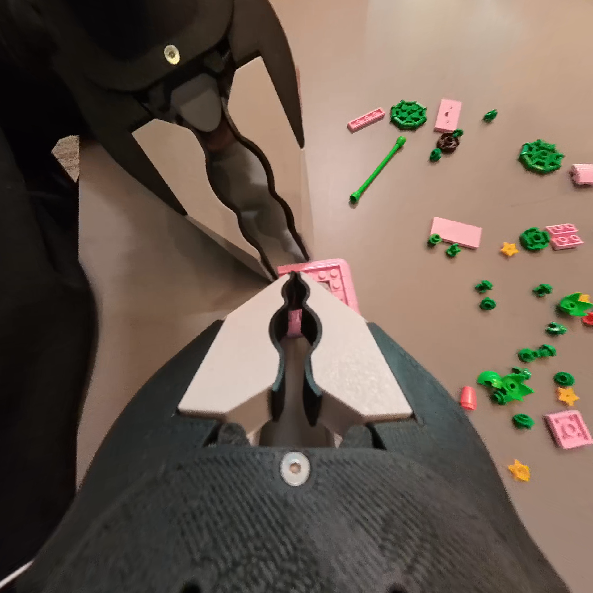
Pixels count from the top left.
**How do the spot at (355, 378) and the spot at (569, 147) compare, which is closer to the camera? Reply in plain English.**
The spot at (355, 378) is in front.

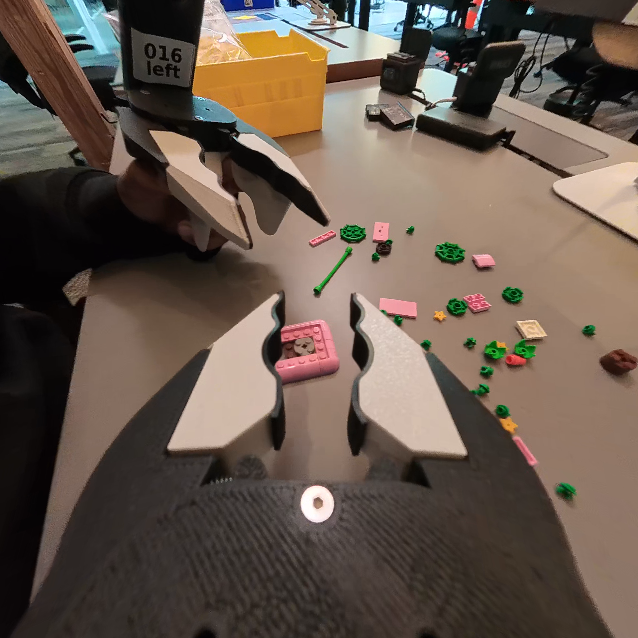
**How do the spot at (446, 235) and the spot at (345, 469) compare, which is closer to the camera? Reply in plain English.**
The spot at (345, 469) is in front.

